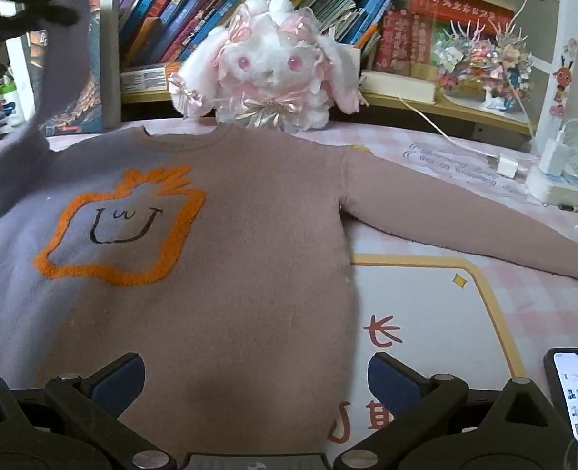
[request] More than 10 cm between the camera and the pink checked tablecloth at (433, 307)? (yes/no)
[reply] yes
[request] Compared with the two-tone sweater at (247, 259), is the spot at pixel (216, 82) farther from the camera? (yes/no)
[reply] yes
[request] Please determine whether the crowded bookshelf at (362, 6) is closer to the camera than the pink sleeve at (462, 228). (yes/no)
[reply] no
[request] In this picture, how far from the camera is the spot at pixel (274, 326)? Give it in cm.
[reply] 20.9 cm
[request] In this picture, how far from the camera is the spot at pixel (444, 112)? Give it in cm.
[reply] 51.3 cm
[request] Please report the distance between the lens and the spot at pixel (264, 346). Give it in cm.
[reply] 19.7 cm
